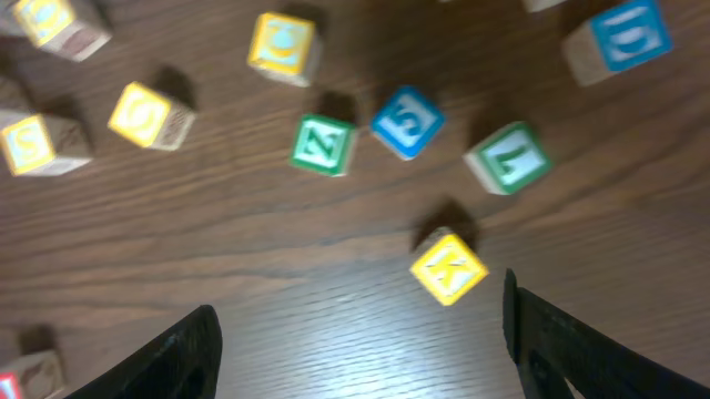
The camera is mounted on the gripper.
pointing at the plain-faced cube @ (x=151, y=120): required horizontal and vertical move
I need it in millimeters. Use a full sentence. -> Lining the jaws up with the plain-faced cube @ (x=151, y=120) requires a translation of 120 mm left and 25 mm up.
pointing at the block @ (x=622, y=38): required horizontal and vertical move
I need it in millimeters. Use a full sentence. -> Lining the jaws up with the block @ (x=622, y=38) requires a translation of 139 mm right and 70 mm up.
Quick one: lateral offset from the jaws to the yellow cube @ (x=449, y=270)? I need it in millimeters. Use a full sentence. -> The lateral offset of the yellow cube @ (x=449, y=270) from the gripper fingertips is 54 mm right.
Suppose you drive the end effector forward by 300 mm. Would you still come up short of the plain-faced cube @ (x=151, y=120)? -> No
fingertips to the yellow cube @ (x=449, y=270), forward component along the tool axis only? I need it in millimeters. Use a full sentence. -> Projected onto the approach axis, the distance from the fingertips to the yellow cube @ (x=449, y=270) comes to 94 mm.
What distance along the pointing axis separates the jaws from the block @ (x=622, y=38)? I need it in millimeters. Use a full sentence. -> The along-axis distance from the fingertips to the block @ (x=622, y=38) works out to 130 mm.
